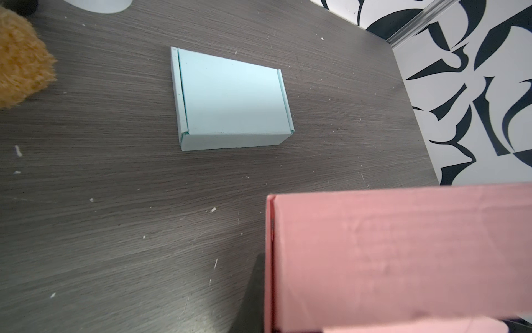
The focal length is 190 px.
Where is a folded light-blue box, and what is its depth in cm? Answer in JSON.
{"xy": [230, 100], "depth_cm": 23.6}
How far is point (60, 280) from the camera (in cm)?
15.7
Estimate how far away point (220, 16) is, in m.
0.318
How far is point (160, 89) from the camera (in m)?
0.237
